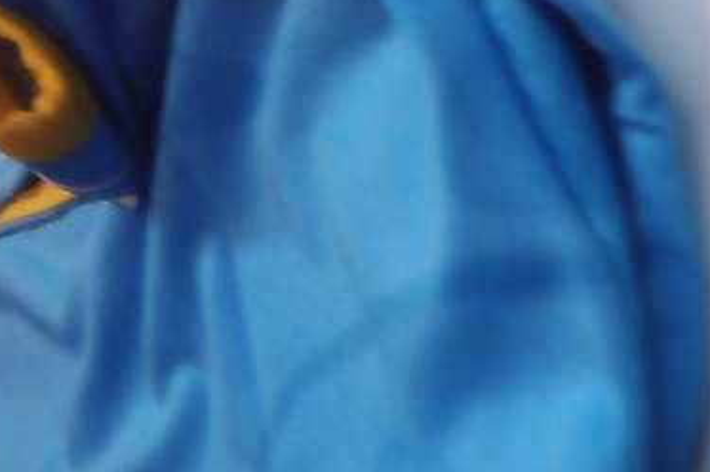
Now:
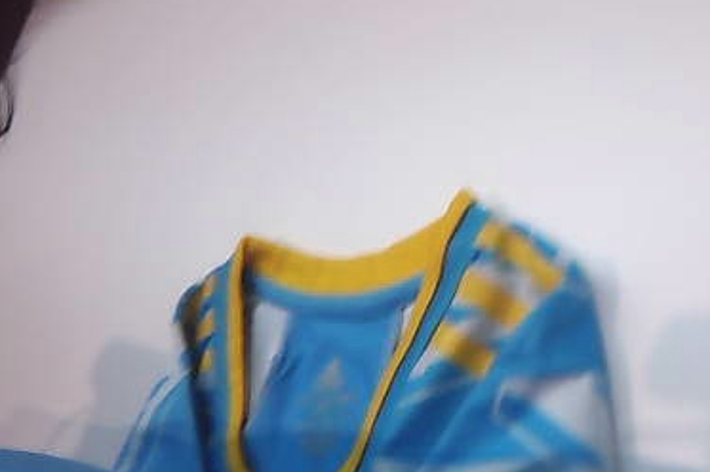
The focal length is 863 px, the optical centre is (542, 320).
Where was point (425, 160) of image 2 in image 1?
out of view
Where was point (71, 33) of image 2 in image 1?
out of view
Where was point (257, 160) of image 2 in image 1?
out of view
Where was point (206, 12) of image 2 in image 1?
out of view
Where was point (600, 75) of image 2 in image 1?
out of view
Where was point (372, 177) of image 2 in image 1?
out of view
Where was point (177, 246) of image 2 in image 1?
out of view
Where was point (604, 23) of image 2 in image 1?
out of view
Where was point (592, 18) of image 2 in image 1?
out of view
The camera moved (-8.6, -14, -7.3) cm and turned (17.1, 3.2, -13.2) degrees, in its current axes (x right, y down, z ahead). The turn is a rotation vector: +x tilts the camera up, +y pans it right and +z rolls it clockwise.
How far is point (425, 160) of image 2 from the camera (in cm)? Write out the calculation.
In image 1: out of view, so can't triangulate
Depth by eye: about 36.3 cm
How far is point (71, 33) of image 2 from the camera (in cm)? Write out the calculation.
In image 1: out of view, so can't triangulate
Depth by eye: about 65.7 cm
